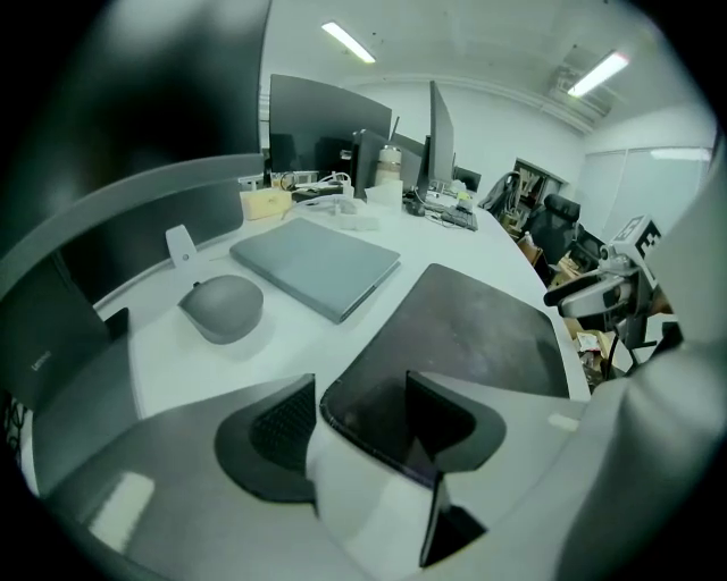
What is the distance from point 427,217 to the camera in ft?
1.766

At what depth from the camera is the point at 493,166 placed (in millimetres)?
2274

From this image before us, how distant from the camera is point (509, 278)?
26.3 cm

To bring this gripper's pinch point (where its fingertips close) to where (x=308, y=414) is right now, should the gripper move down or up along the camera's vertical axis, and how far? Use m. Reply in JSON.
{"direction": "down", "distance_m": 0.027}

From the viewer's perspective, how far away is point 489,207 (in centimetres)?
116.3

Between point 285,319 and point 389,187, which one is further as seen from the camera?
point 389,187

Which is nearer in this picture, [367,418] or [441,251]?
[367,418]

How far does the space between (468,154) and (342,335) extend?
12.863 ft

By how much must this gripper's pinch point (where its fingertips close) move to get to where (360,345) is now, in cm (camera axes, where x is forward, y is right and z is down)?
(2.3, -1.0, -0.8)

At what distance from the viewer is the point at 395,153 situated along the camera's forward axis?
0.475 m

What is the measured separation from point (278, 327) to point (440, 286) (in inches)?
7.45

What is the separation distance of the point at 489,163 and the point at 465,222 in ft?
11.155

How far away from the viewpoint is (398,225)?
407 mm

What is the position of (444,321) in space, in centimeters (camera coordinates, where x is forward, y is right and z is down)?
(15.9, 8.1, 3.2)

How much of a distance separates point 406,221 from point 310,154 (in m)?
0.462

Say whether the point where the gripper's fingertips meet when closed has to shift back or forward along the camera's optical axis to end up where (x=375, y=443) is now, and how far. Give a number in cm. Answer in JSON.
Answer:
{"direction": "back", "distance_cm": 3.3}

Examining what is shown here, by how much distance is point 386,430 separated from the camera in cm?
8.3

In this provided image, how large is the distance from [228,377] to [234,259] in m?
0.186

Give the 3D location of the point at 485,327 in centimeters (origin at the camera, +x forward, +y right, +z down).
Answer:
(15.7, 13.0, 4.0)

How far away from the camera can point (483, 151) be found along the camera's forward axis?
2224 millimetres

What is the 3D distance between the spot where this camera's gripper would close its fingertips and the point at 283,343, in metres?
0.074

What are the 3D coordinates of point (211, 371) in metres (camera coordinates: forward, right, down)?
(0.095, -0.111, 0.061)

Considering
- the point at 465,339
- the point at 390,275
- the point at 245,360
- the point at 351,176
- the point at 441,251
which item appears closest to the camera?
the point at 245,360

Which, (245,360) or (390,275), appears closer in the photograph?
(245,360)

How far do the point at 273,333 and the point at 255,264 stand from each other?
105mm

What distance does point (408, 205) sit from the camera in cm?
55.1

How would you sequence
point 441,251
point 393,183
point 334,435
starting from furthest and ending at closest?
1. point 393,183
2. point 441,251
3. point 334,435
